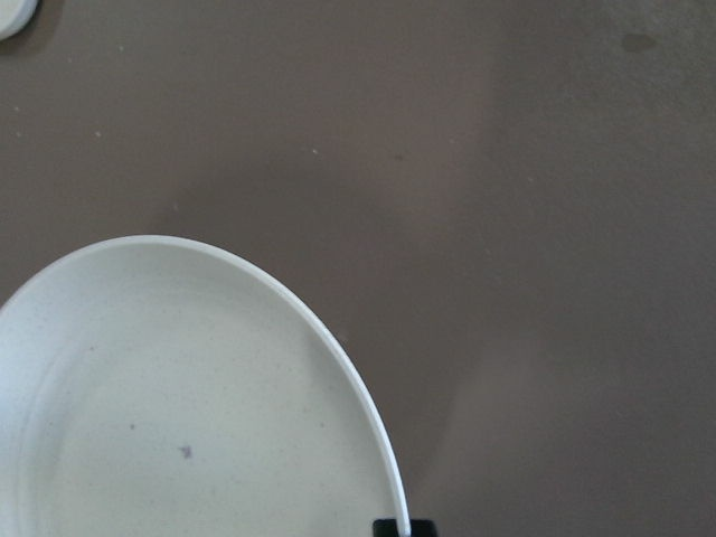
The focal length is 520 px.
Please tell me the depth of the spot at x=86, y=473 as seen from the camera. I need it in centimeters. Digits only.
20.9

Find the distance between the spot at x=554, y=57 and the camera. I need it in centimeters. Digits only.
23.2

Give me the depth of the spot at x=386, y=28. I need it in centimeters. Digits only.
26.2

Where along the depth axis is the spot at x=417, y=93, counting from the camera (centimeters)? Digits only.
25.4

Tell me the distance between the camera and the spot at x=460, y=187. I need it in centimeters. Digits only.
24.3

